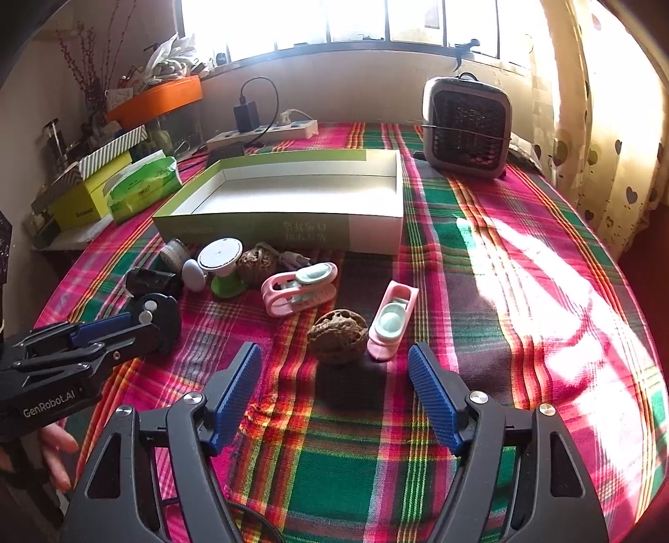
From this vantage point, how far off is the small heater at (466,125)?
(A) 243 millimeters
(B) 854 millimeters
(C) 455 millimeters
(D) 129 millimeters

(A)

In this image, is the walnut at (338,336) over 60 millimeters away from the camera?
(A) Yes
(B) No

(A)

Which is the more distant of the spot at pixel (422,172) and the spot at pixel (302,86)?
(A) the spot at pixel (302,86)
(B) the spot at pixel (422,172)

(A)

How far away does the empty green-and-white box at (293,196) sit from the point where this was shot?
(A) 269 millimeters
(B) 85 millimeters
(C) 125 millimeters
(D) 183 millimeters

(A)

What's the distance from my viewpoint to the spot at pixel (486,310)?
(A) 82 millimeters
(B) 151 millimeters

(B)

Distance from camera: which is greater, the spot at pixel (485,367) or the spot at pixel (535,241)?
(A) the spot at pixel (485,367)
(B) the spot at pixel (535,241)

(B)

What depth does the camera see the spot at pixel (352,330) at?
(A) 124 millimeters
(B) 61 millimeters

(A)

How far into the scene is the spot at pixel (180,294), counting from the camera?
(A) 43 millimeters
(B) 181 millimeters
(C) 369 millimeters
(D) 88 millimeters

(B)

